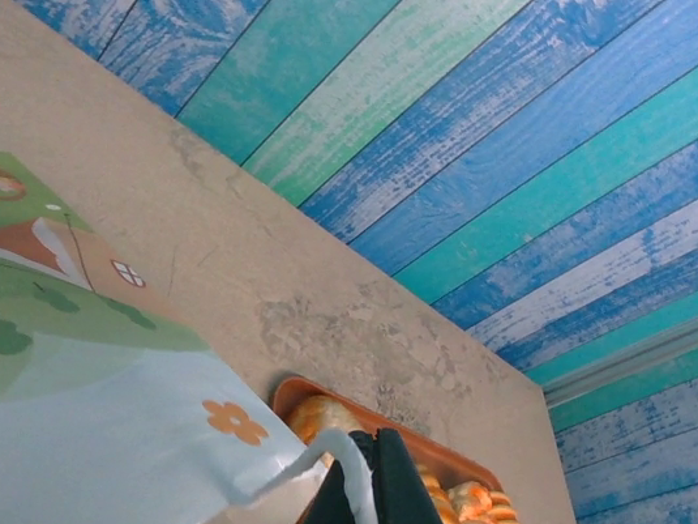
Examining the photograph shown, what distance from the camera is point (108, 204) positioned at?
0.46m

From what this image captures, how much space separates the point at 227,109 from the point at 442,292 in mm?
425

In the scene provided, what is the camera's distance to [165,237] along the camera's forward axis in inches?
19.28

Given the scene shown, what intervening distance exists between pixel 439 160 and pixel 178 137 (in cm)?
31.4

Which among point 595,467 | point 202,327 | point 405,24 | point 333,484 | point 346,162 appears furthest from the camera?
point 595,467

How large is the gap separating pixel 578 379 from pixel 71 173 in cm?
90.4

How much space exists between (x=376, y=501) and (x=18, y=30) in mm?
585

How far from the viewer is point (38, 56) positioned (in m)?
0.49

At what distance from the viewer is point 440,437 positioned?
2.098ft

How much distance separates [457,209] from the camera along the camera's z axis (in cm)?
70.6

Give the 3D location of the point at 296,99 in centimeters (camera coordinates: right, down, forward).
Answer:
(-6.0, -18.8, 60.1)

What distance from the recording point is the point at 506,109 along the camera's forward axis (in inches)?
23.79

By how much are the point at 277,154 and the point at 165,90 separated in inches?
5.72

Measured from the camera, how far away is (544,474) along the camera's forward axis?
0.79m

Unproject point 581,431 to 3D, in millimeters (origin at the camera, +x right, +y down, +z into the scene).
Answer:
(434, 317, 921)

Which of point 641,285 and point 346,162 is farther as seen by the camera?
point 641,285

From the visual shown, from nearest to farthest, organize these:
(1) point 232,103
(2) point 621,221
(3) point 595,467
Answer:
(1) point 232,103 < (2) point 621,221 < (3) point 595,467

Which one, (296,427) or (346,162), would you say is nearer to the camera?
(296,427)

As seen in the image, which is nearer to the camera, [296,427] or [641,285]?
[296,427]

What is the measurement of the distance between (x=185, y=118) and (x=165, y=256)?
216mm

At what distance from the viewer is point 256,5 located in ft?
1.74

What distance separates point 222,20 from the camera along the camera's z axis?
541mm

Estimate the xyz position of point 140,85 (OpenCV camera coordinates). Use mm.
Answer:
(-235, -198, 587)
